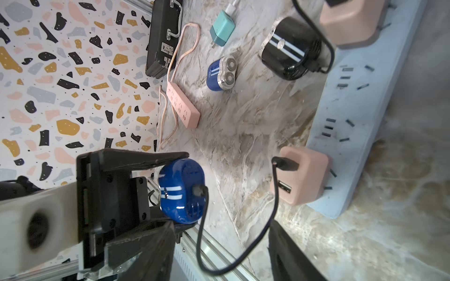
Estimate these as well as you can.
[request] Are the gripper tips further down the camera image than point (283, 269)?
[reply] no
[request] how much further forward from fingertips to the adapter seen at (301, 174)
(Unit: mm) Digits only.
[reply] 29
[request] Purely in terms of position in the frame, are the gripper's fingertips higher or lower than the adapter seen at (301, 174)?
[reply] lower
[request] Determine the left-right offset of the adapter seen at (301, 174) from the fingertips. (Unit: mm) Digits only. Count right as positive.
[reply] 57
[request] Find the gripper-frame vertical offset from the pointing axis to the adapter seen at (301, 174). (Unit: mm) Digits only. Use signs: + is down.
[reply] -15
